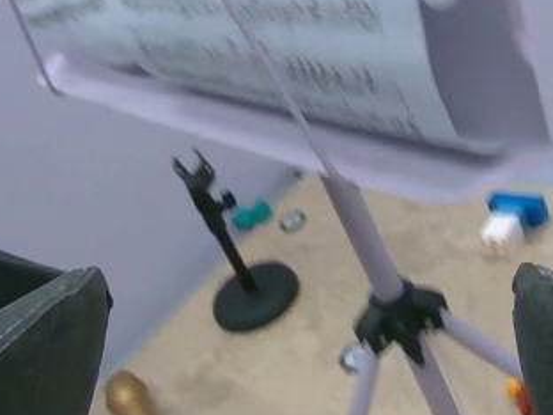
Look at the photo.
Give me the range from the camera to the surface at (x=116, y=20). About 0.390 m.
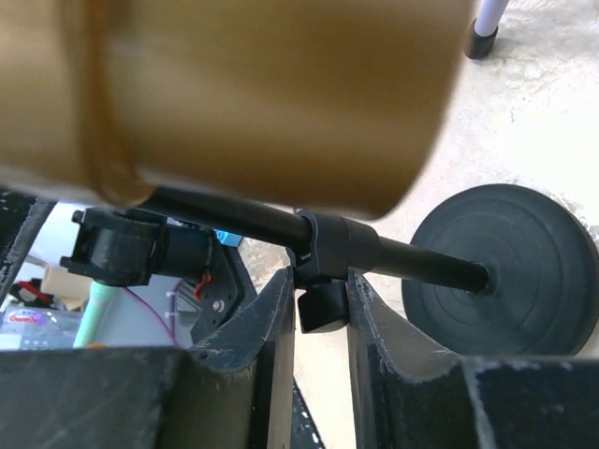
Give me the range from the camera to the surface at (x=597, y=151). About 0.203 m.
